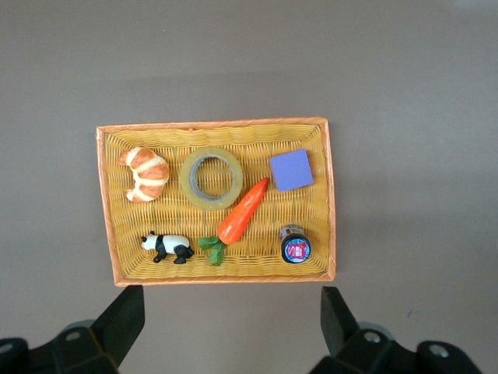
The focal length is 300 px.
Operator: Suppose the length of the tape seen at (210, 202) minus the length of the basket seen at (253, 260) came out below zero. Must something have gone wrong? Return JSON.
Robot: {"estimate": "no"}
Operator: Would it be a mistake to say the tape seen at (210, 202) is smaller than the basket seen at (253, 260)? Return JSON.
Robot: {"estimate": "no"}
